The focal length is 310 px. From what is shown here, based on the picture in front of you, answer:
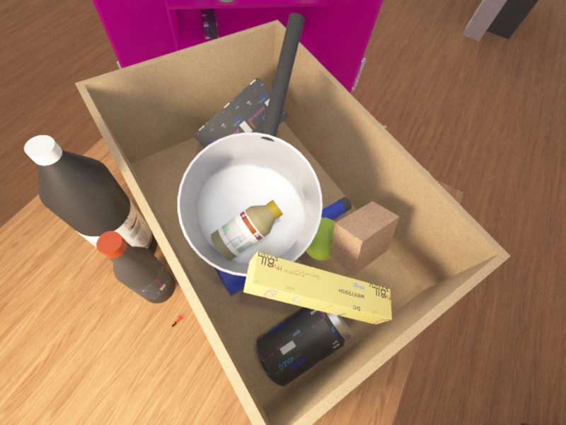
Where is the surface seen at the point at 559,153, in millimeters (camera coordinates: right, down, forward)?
(1852, -395, 2067)

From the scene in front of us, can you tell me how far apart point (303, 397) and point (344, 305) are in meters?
0.14

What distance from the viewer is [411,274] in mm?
637

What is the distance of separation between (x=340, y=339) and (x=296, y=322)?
0.07 metres

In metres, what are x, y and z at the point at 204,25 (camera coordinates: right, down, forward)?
(-0.376, -0.896, 1.486)

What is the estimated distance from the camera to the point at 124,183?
0.68 metres

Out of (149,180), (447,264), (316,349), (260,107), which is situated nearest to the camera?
(316,349)

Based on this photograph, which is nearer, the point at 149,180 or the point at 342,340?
the point at 342,340

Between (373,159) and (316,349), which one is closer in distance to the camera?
(316,349)

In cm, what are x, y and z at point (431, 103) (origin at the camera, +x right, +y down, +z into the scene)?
(104.4, -76.5, 217.8)

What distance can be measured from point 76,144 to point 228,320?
5.626 ft

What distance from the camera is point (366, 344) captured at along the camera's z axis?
47.7 centimetres

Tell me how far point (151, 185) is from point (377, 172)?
478 mm

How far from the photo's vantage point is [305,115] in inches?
27.47

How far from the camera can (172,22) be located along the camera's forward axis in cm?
134.6

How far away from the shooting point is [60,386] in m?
0.50

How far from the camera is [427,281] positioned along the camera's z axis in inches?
23.70

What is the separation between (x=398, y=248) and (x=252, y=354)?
1.149 feet

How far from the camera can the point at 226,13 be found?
162.3 centimetres

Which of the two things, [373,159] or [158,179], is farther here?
[158,179]

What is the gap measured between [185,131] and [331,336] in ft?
1.78

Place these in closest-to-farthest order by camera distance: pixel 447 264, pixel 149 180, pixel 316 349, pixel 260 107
pixel 316 349 → pixel 447 264 → pixel 260 107 → pixel 149 180

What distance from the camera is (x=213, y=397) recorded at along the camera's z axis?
0.51 metres
